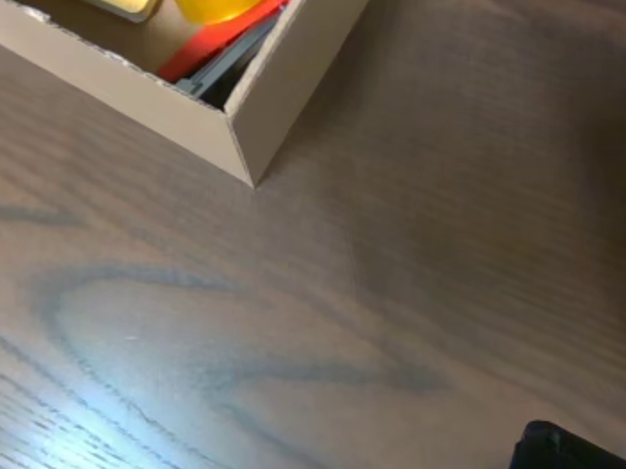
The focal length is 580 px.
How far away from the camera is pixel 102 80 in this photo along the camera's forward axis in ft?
0.779

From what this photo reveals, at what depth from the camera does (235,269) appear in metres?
0.283

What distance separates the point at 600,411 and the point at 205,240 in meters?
0.198

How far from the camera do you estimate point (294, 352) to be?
0.278 metres

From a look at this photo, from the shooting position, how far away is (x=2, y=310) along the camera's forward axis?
10.93 inches

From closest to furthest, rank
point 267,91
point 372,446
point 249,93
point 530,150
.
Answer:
point 249,93 → point 267,91 → point 372,446 → point 530,150

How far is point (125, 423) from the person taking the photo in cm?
27.1

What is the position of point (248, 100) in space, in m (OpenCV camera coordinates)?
(-0.023, -0.046, 0.198)

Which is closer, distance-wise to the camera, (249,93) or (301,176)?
(249,93)

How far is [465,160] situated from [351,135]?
56 mm

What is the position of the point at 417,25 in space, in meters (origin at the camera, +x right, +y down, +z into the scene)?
(0.051, -0.105, 0.304)

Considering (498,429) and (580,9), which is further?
(580,9)

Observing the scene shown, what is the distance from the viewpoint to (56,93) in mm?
295

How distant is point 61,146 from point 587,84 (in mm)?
264

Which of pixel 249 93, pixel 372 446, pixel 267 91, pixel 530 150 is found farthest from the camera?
pixel 530 150

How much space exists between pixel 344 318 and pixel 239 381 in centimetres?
5.9

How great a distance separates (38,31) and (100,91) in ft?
0.175

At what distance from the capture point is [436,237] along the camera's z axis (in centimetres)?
28.8

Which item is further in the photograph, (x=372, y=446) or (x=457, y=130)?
(x=457, y=130)

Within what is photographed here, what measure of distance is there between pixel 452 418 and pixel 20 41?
267 millimetres

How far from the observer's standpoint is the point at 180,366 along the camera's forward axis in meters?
0.275

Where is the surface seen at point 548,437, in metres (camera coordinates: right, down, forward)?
(0.035, 0.030, 0.091)

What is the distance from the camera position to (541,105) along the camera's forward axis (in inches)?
11.78
